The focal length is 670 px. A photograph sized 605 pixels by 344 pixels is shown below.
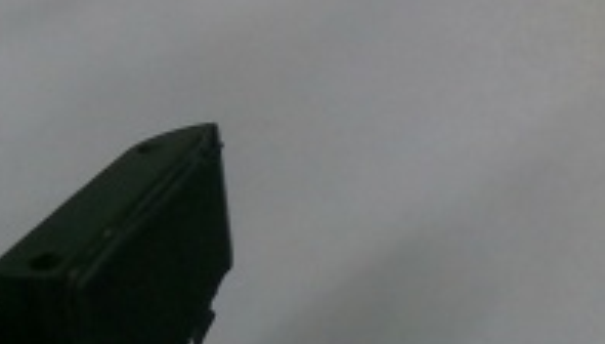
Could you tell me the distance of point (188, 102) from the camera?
0.174 meters

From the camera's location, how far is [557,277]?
0.471ft

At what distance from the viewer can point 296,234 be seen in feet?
0.505

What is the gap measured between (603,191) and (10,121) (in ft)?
0.471

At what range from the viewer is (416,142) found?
163mm

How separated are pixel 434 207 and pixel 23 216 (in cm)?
9.1

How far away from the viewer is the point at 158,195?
82 millimetres

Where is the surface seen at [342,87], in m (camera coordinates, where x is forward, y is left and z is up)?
(0.173, -0.011, 0.022)

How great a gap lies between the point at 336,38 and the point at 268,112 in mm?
29

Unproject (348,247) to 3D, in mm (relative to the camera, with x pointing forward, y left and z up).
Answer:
(151, -11, -17)

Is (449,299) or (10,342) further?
(449,299)

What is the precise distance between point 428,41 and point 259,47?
1.78 inches

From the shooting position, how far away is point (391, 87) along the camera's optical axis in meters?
0.171

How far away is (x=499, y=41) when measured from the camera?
0.580ft

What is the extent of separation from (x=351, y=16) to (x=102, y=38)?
0.214ft

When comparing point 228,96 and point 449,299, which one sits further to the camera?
point 228,96

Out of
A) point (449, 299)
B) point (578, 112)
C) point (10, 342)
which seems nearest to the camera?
point (10, 342)

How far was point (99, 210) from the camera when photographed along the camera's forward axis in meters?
0.078

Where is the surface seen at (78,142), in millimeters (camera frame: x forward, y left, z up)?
(170, 52, 7)

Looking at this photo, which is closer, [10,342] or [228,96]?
[10,342]

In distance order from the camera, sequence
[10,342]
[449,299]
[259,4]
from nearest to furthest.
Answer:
1. [10,342]
2. [449,299]
3. [259,4]

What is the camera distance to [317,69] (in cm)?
17.6

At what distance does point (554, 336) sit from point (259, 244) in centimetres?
6.7
